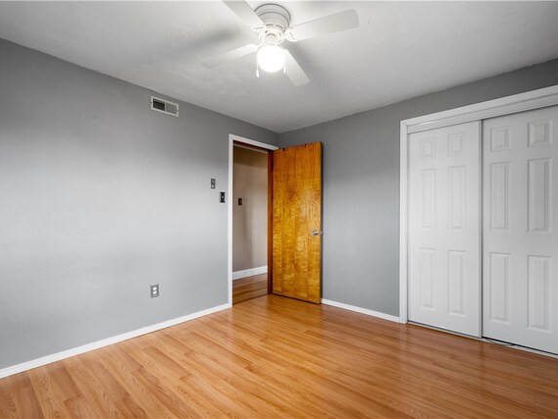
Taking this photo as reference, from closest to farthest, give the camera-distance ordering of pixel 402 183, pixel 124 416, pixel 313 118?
pixel 124 416
pixel 402 183
pixel 313 118

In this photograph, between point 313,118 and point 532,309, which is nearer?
point 532,309

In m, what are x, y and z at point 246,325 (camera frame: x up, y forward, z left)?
(-1.24, 3.07, 0.35)

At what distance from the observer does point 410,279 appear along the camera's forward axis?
123 inches

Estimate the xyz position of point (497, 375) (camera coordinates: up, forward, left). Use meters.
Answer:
(-1.22, 2.09, -1.61)

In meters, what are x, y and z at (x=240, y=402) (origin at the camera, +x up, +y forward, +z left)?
(-1.22, 1.81, 0.24)

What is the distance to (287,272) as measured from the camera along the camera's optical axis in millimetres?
4124

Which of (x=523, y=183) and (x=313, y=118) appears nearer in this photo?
(x=523, y=183)

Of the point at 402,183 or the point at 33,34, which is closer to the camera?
the point at 33,34

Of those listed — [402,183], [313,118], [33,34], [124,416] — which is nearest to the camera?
[124,416]

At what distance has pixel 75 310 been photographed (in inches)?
95.3

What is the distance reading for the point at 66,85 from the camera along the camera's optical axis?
2410 millimetres

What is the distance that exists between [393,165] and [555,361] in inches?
85.4

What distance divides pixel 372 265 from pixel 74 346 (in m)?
3.02

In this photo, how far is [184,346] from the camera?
2.58m

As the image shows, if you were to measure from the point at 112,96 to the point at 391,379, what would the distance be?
131 inches

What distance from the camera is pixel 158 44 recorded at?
2.18 m

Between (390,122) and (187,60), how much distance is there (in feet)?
7.31

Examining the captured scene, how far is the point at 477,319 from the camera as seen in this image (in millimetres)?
2699

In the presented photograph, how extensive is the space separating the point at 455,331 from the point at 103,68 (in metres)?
4.12

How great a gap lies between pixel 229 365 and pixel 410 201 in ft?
7.91

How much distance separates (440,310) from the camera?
2916mm

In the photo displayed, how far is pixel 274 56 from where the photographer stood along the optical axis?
5.59 feet
